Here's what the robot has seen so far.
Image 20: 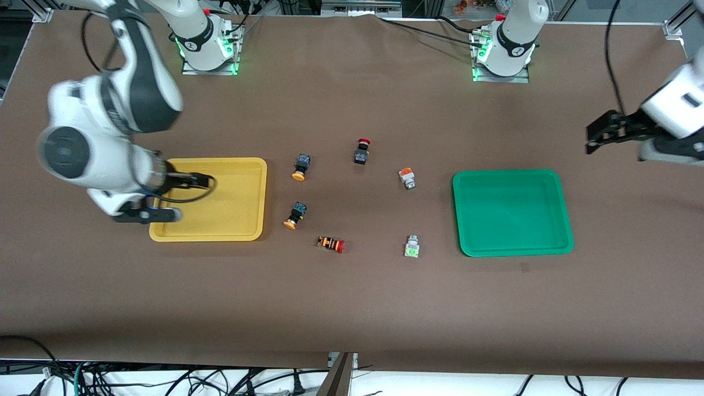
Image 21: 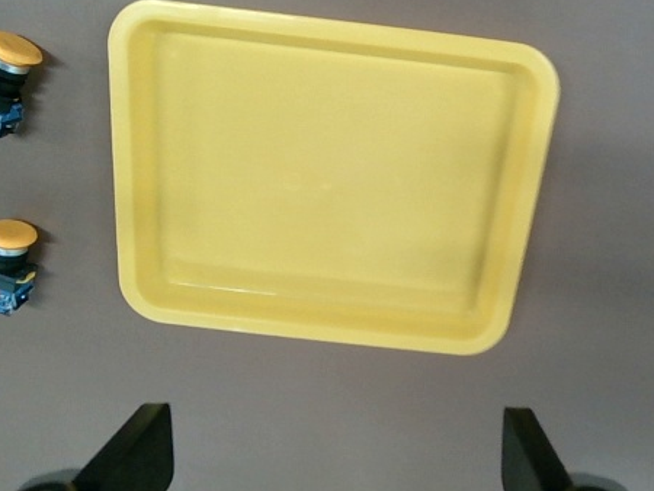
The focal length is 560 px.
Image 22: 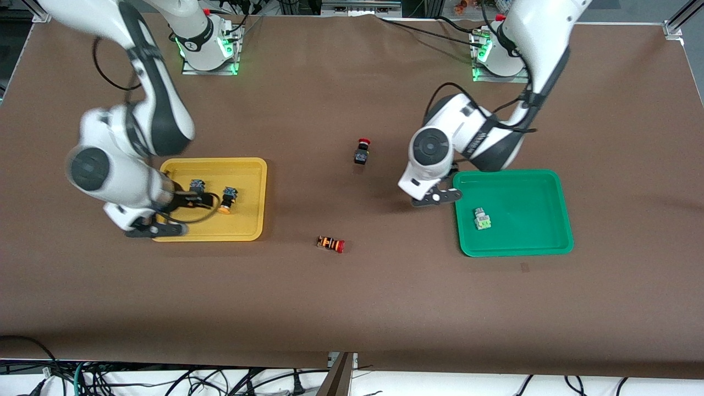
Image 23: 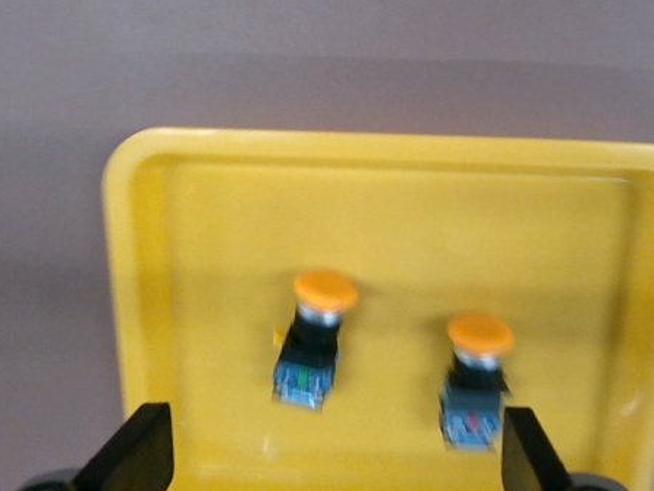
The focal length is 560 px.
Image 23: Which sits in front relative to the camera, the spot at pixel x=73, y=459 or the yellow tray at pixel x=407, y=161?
the yellow tray at pixel x=407, y=161
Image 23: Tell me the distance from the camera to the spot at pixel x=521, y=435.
5.1 inches
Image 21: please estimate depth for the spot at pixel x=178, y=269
20.4 inches
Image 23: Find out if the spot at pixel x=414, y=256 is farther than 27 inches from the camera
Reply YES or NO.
NO
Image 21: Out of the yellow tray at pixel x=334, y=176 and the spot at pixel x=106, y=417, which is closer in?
the yellow tray at pixel x=334, y=176
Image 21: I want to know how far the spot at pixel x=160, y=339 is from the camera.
21.6 inches
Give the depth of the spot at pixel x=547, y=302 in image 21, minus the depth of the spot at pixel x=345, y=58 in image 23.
7.1 inches
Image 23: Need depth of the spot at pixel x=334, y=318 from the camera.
13.1 inches
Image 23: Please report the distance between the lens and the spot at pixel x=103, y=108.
13.3 inches
